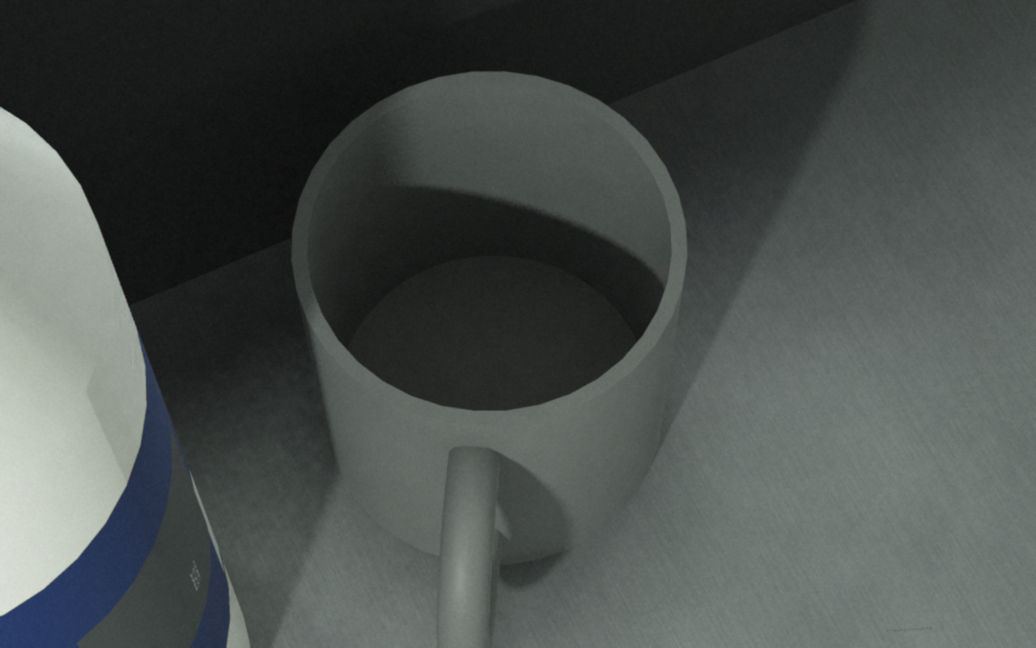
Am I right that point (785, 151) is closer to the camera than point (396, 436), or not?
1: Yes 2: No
2
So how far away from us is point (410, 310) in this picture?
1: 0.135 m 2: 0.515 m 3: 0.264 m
2
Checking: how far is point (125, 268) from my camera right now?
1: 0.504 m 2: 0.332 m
1
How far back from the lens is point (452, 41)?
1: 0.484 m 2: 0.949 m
1
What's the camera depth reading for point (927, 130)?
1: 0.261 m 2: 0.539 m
2
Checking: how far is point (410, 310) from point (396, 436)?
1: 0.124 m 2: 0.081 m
2
